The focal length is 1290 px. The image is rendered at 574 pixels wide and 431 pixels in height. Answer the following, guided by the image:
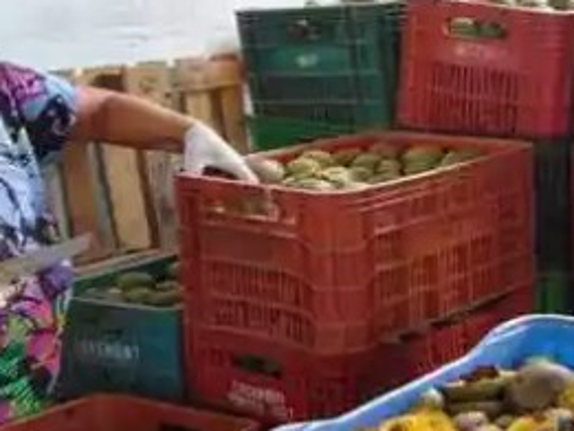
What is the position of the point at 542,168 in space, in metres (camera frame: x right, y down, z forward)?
(0.54, -0.10, 2.68)

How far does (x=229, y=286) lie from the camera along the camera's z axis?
227 cm

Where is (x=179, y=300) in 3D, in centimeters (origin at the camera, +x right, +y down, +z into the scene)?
(-21, 17, 261)

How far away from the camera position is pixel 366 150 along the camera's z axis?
2.67 meters

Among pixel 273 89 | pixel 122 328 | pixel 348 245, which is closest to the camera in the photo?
pixel 348 245

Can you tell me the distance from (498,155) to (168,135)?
61cm

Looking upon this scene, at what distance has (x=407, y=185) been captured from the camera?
213 centimetres

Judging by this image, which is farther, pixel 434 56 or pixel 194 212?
pixel 434 56

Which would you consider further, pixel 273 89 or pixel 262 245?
pixel 273 89

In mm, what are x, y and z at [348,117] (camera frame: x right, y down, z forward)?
(144, -225, 2989)

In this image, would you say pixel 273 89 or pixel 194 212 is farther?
pixel 273 89

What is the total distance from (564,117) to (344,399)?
85 centimetres

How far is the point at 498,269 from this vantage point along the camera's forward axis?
2391mm

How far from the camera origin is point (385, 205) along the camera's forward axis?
210 cm

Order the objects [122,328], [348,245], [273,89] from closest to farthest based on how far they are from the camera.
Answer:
[348,245]
[122,328]
[273,89]

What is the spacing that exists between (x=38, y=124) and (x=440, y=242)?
74 cm

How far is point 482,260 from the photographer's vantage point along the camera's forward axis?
2.35 m

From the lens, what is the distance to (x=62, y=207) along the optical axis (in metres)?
3.20

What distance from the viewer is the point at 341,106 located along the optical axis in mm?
2986

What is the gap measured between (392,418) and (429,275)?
747mm

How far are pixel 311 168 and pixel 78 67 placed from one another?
113 cm

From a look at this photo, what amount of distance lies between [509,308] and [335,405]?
0.49 m

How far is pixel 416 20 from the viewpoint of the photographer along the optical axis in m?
2.77
